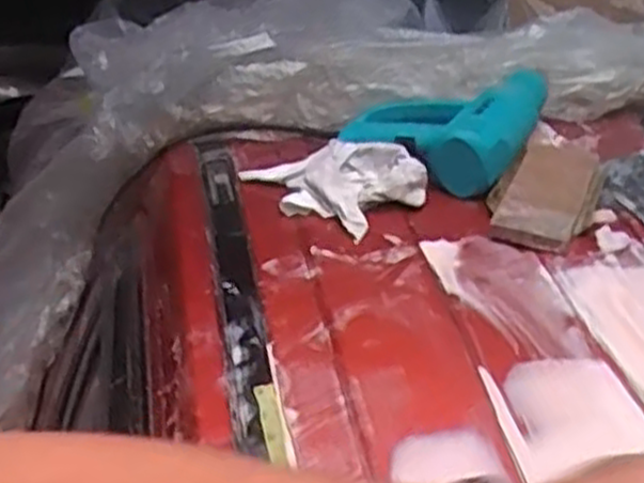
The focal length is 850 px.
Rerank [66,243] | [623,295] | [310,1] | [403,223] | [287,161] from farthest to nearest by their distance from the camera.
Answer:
[310,1]
[66,243]
[287,161]
[403,223]
[623,295]

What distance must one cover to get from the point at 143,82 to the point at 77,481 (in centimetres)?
84.7

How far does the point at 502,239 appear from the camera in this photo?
82.5 centimetres

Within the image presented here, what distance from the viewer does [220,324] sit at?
0.74m

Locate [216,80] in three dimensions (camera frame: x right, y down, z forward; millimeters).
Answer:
(-126, -192, 1019)

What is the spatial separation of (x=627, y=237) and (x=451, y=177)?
18.7 cm

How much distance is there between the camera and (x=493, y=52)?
3.359ft

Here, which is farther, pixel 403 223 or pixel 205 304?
pixel 403 223

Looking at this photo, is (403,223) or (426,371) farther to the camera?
(403,223)

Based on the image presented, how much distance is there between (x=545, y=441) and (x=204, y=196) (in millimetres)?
467

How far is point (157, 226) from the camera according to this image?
37.81 inches

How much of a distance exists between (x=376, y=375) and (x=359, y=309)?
0.268 ft

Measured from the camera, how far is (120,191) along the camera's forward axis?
1.10 metres

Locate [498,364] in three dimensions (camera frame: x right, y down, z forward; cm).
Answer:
(14.4, 10.1, 69.0)

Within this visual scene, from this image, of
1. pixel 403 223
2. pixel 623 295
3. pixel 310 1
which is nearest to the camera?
pixel 623 295

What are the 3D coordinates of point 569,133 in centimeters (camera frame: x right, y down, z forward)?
(31.3, -13.7, 106.5)

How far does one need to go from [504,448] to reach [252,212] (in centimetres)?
37.9

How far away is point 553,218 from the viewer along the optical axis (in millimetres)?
825

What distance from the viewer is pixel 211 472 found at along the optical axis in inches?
11.82

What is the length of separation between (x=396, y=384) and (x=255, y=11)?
1018mm

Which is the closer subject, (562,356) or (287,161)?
(562,356)

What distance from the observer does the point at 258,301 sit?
2.525 ft

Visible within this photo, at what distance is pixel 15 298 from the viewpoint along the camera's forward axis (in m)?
1.27
